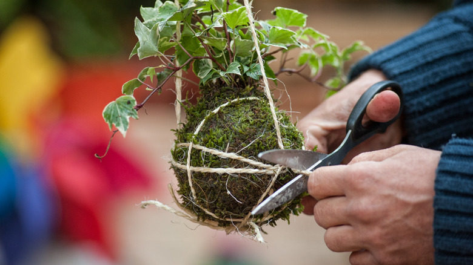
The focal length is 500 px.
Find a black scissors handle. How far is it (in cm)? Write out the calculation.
Position in the image: (357, 125)
Endpoints: (313, 169), (395, 81)
Span in the image = √((395 − 313)² + (169 − 81)²) = 120 px
Real span ≈ 11.6 cm
Distance = focal length × real span ÷ span in the image = 500 × 11.6 ÷ 120 = 48.3 cm
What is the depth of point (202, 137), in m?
0.421
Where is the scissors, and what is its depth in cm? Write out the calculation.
Position in the image: (321, 158)
Endpoints: (251, 212), (400, 89)
Span in the image = √((400 − 251)² + (212 − 89)²) = 193 px
Real span ≈ 17.2 cm
Distance = focal length × real span ÷ span in the image = 500 × 17.2 ÷ 193 = 44.6 cm
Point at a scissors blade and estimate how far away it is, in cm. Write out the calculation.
Position in the image: (293, 158)
Endpoints: (258, 155), (325, 157)
Span in the image = √((325 − 258)² + (157 − 155)²) = 67 px
Real span ≈ 5.7 cm
Distance = focal length × real span ÷ span in the image = 500 × 5.7 ÷ 67 = 42.5 cm
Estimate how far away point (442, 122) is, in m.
0.571
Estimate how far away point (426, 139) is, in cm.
56.8
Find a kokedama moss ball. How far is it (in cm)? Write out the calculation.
Position in the image: (225, 137)
Endpoints: (227, 225), (234, 88)
Span in the image = √((234 − 227)² + (225 − 88)²) = 137 px
Real span ≈ 11.8 cm
Distance = focal length × real span ÷ span in the image = 500 × 11.8 ÷ 137 = 43.1 cm
